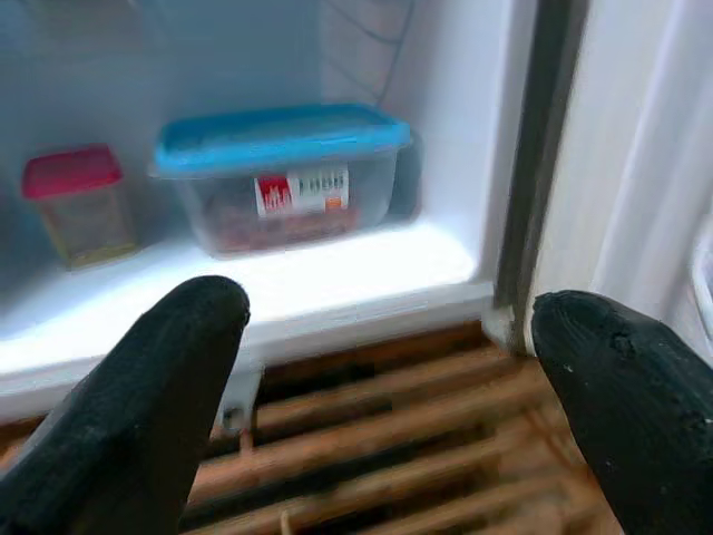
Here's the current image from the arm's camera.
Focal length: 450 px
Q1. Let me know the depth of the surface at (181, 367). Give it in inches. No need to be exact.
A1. 3 inches

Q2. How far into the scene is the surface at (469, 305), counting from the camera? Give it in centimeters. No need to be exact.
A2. 30 centimeters

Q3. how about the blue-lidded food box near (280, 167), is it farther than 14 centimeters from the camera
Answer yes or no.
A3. yes

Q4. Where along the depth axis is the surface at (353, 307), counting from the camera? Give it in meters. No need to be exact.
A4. 0.27 meters

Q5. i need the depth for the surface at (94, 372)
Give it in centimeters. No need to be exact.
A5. 6 centimeters

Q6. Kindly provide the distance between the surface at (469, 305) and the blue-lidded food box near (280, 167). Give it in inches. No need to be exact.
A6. 6 inches

